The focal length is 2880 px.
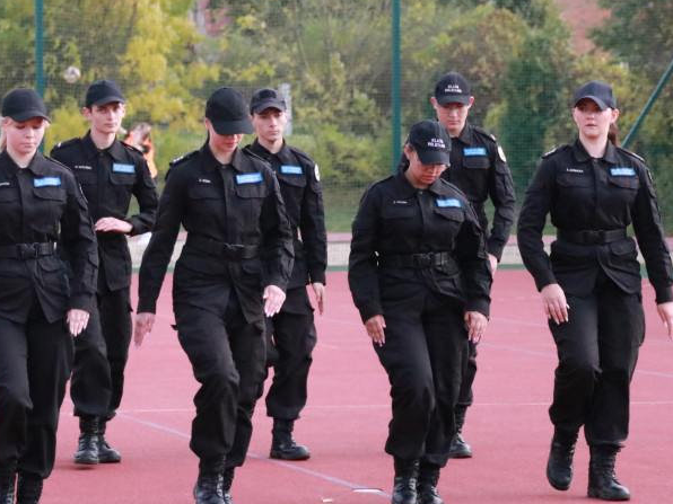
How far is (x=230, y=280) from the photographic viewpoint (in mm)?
13082

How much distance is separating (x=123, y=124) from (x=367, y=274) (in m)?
29.0

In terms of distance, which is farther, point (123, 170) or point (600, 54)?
point (600, 54)

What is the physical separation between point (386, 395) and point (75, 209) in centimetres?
728

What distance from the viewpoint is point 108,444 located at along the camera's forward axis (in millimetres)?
16450

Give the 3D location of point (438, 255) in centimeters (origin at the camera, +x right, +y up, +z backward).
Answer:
(48, -2, -1352)

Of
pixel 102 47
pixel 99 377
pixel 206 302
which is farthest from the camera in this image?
pixel 102 47

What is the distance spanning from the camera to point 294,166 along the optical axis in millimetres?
16010

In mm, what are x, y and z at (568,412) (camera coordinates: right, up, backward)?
(1111, -768, -13826)

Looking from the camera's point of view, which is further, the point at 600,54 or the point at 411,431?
the point at 600,54

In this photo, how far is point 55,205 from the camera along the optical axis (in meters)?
12.7

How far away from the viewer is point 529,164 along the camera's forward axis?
42.7 meters

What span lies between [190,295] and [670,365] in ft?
33.0

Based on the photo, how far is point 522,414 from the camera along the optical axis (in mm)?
18346

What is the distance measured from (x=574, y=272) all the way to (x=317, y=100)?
28718 millimetres

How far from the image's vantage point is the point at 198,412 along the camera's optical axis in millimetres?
12786

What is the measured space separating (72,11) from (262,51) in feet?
10.4

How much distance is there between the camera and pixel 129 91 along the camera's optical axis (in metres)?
41.9

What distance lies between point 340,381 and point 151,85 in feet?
69.0

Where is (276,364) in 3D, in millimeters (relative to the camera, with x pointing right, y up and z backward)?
(-335, -627, -15994)

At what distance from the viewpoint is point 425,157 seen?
525 inches

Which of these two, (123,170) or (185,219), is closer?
(185,219)

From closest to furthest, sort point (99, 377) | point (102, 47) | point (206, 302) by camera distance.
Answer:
point (206, 302), point (99, 377), point (102, 47)
